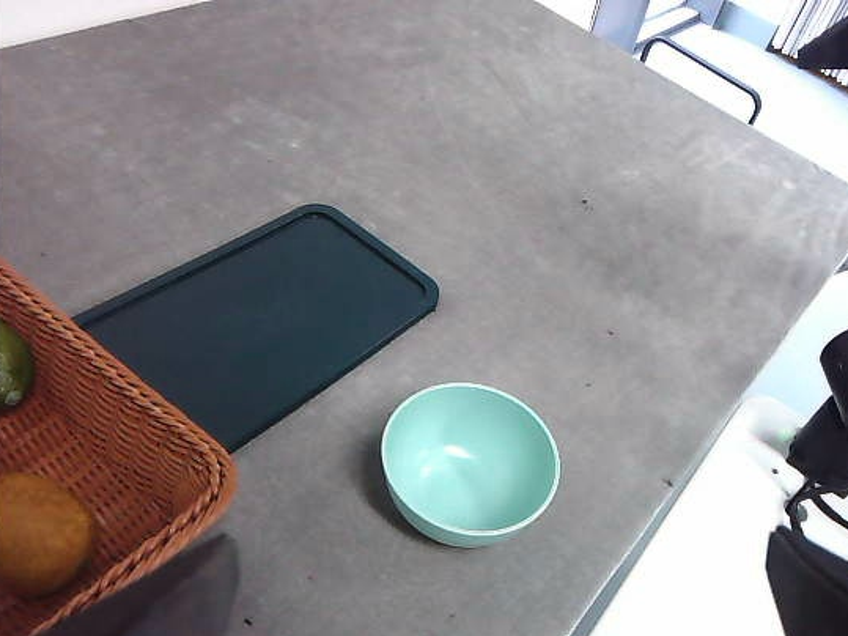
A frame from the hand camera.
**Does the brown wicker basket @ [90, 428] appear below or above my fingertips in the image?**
above

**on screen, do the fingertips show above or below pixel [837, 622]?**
above

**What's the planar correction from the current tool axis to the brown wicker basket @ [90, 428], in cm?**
26.5 left, 11.9 down

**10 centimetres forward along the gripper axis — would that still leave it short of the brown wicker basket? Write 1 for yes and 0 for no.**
1

